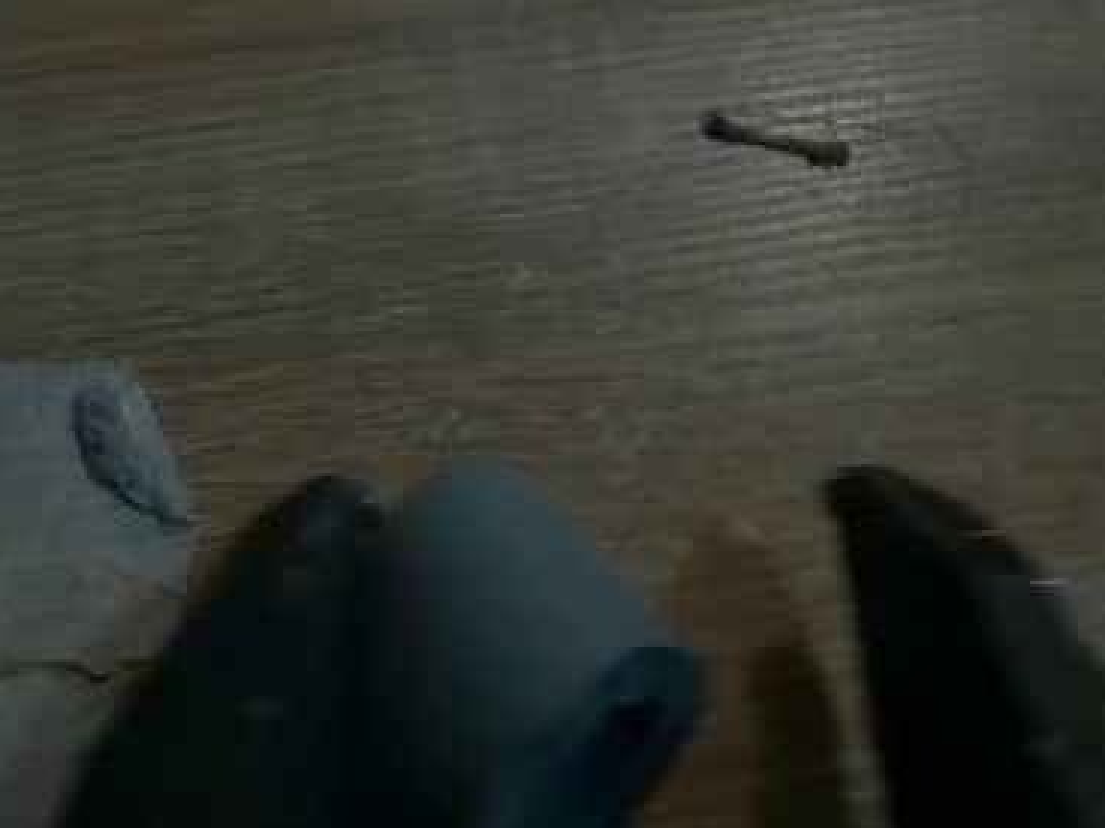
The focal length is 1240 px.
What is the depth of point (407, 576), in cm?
9.2
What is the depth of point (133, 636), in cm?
10.9
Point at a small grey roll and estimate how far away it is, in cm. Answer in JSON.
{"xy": [531, 697], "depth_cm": 8.5}
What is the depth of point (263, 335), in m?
0.128
